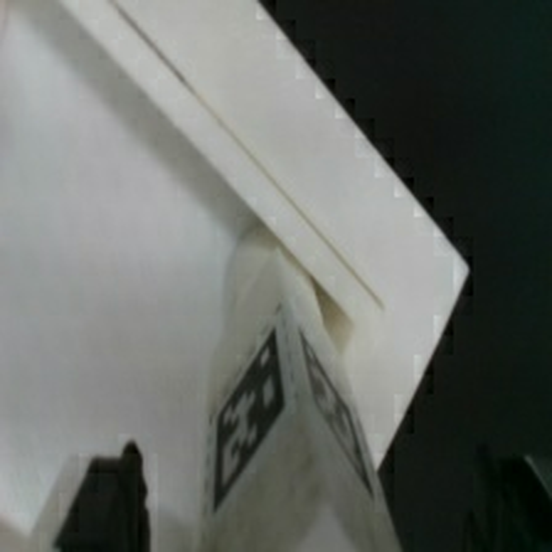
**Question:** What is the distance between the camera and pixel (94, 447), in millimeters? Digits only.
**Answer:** 152

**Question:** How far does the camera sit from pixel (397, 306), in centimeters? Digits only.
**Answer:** 12.4

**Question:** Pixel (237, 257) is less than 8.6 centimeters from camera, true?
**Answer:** No.

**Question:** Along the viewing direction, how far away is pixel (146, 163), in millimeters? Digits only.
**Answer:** 132

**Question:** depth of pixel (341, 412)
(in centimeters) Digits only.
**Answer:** 9.0

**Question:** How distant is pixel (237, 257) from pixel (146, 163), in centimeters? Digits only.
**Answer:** 3.5

